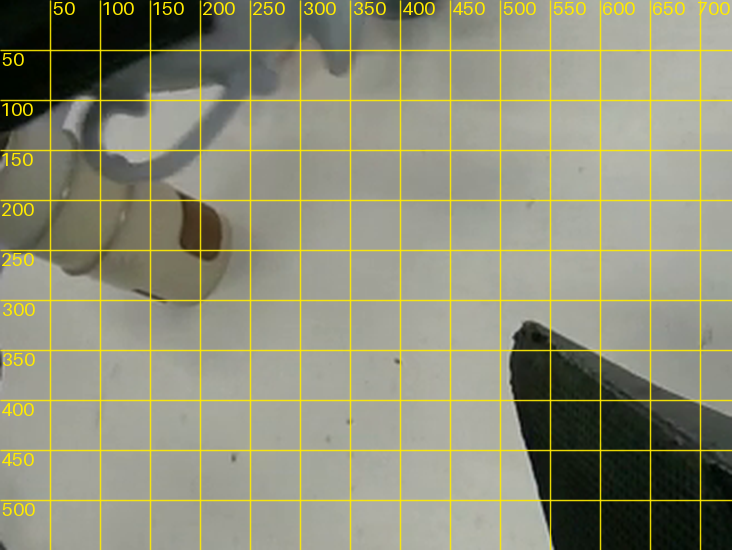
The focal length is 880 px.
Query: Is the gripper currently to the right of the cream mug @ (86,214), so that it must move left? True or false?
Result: true
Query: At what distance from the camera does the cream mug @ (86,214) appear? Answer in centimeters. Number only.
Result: 48.6
